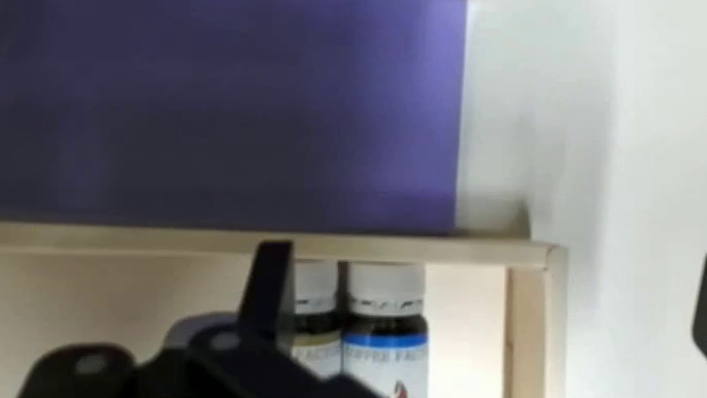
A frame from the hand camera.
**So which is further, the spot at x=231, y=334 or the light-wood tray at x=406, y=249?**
the light-wood tray at x=406, y=249

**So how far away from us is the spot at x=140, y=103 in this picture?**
21.0 cm

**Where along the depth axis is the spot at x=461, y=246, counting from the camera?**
20.2 cm

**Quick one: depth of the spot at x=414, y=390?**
19.9 cm

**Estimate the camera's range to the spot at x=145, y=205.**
21.1 cm

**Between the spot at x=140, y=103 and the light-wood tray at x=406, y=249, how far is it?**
8.4 cm

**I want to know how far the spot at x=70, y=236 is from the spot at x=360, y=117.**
8.5 cm

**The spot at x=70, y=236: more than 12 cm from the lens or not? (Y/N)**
Y

